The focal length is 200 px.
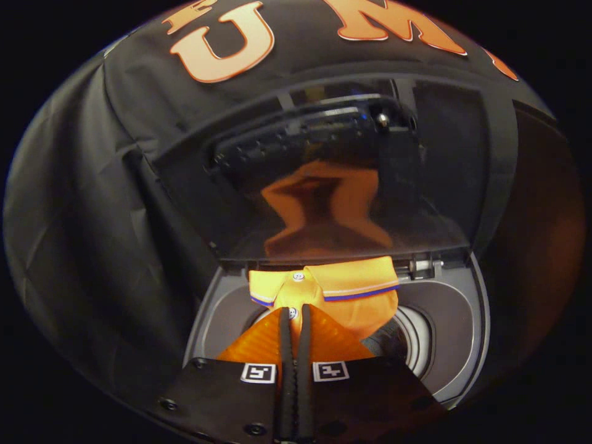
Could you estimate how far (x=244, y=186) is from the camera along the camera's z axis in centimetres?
19.9

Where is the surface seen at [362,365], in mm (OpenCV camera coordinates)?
(27, 66, 58)

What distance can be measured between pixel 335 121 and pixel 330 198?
8.1 centimetres

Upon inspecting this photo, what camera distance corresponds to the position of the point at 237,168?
18.6 cm

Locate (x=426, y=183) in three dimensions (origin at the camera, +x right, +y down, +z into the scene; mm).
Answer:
(116, -41, 151)

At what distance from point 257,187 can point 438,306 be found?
26.3 centimetres

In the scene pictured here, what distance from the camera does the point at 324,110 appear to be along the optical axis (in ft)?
0.44

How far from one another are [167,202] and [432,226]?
28.38 inches

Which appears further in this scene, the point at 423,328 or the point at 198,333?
the point at 198,333

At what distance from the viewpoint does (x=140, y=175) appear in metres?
0.50

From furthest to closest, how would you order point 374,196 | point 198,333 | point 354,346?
point 198,333
point 374,196
point 354,346

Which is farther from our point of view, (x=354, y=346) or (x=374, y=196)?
(x=374, y=196)

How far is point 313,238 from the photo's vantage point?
0.22 meters

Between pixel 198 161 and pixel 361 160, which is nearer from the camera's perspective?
pixel 361 160

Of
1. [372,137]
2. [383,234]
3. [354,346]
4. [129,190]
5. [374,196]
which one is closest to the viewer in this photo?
[354,346]

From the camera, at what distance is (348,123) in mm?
138

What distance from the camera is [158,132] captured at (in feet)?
1.63

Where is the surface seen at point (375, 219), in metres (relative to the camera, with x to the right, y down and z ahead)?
(0.078, -0.004, 0.187)

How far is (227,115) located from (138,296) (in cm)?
72.4

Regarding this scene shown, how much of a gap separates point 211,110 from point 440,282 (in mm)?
685

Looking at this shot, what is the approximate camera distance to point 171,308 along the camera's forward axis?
57.5 centimetres

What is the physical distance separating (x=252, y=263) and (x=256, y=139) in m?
0.19

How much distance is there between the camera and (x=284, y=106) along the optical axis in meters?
0.14
